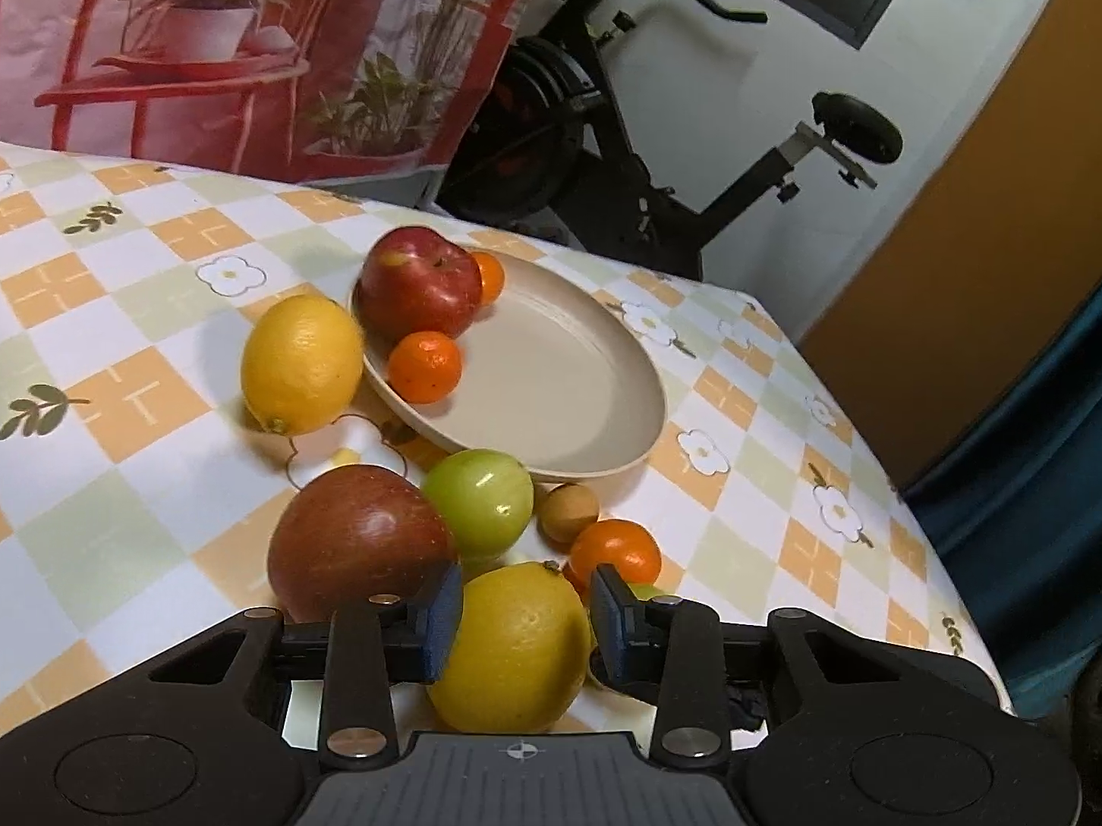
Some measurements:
A puck slides from the lemon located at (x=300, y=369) horizontally toward the left border of the image. Will it go over the image's central vertical line?
No.

To keep the lemon in the shot while discarding one half, left or right, which half goes?
Right.

